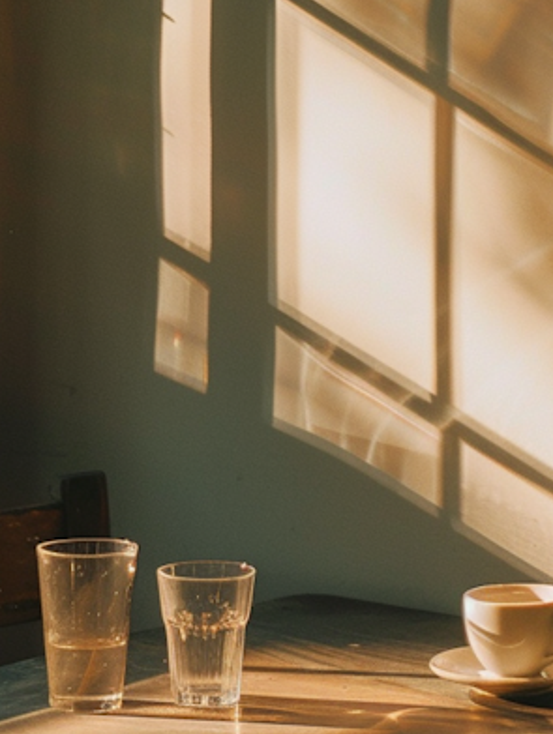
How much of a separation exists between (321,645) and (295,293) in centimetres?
48

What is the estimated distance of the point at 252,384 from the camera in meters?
2.11

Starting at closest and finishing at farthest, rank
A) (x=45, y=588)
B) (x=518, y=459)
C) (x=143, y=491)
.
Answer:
(x=45, y=588) → (x=518, y=459) → (x=143, y=491)

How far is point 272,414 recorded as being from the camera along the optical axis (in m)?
2.09

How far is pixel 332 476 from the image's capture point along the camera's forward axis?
204 centimetres

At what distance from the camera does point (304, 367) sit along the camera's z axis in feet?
6.75

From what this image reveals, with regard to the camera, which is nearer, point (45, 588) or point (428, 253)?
point (45, 588)

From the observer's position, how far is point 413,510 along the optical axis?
1.97 meters

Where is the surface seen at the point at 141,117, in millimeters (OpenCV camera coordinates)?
(-177, -329, 2202)

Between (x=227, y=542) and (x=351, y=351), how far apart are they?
0.32m

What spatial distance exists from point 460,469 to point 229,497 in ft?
1.15

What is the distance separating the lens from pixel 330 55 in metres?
2.00

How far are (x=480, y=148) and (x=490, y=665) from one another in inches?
24.7

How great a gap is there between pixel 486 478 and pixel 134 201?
2.08ft

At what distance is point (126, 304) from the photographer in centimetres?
224

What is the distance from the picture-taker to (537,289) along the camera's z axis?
1.85 metres

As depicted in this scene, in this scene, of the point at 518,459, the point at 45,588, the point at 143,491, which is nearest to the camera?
the point at 45,588

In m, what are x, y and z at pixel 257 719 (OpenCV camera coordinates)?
(-0.02, 0.30, 1.47)

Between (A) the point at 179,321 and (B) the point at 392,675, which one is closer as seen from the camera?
(B) the point at 392,675

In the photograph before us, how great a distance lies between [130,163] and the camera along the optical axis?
222cm

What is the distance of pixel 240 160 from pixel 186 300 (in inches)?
7.9

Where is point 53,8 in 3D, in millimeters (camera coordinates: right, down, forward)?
(-305, -491, 2287)
